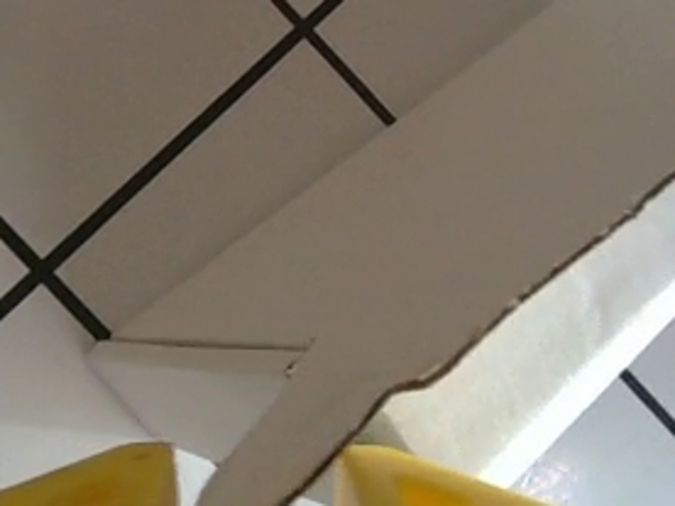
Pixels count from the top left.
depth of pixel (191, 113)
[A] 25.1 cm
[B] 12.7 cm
[A]
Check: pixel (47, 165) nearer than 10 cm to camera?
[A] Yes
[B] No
[B]
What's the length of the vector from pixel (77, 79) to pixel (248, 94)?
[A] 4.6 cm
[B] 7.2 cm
[A]
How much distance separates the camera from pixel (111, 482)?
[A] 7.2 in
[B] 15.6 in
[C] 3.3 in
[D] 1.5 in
[C]
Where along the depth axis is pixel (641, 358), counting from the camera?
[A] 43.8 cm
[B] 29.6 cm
[B]
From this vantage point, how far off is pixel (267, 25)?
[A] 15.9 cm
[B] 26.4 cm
[B]
